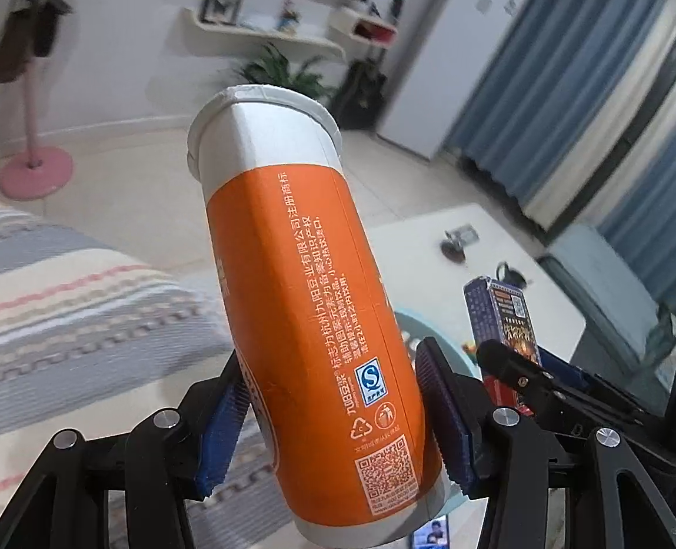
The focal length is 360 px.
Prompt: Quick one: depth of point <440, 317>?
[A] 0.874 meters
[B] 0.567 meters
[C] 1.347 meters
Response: A

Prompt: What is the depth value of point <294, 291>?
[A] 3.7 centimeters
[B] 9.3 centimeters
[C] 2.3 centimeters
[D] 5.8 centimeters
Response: B

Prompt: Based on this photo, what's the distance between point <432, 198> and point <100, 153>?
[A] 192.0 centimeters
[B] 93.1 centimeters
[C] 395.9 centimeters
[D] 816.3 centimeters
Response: A

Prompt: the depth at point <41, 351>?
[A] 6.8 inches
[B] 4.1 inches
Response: A

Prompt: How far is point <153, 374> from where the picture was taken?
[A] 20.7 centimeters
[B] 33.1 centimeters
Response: A

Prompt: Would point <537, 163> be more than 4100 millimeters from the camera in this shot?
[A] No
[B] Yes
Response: A

